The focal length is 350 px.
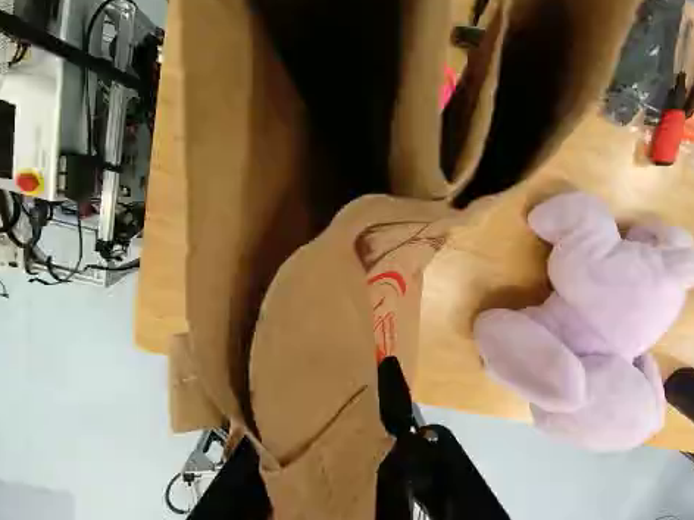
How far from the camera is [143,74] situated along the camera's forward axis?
2.372 ft

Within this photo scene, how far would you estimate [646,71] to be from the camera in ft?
1.401

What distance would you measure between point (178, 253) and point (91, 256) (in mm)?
452

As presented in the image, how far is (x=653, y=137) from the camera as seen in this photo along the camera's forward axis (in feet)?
1.487

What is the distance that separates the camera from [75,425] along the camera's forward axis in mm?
1249

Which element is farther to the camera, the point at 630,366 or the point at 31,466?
the point at 31,466

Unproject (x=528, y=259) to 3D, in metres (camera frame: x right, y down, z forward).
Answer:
(0.253, 0.000, 0.489)

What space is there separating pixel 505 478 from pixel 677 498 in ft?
2.982

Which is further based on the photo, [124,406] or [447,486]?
[124,406]

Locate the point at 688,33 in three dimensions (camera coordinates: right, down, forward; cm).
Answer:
(41.7, -27.8, 43.2)

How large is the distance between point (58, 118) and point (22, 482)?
153.3cm

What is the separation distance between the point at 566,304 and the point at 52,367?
1.540 metres

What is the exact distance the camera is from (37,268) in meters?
0.745

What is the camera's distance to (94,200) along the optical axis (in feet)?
2.336

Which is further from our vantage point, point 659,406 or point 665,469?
point 665,469

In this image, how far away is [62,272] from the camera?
2.460 feet

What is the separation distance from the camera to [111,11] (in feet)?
2.093

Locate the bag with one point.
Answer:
(310, 347)
